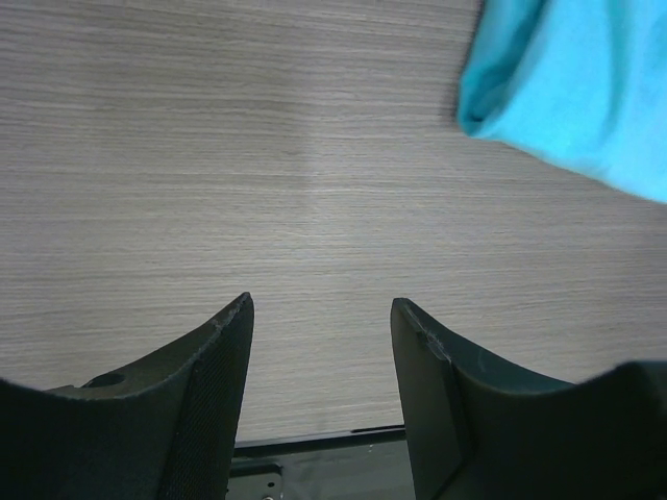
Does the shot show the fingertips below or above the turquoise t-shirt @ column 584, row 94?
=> In the shot, the fingertips are below the turquoise t-shirt @ column 584, row 94.
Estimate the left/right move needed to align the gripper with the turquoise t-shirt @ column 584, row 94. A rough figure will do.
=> 16 centimeters right or so.
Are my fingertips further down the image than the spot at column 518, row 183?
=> Yes.
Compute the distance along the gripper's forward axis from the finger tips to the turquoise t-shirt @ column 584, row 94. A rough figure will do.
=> That'd be 16 centimeters.
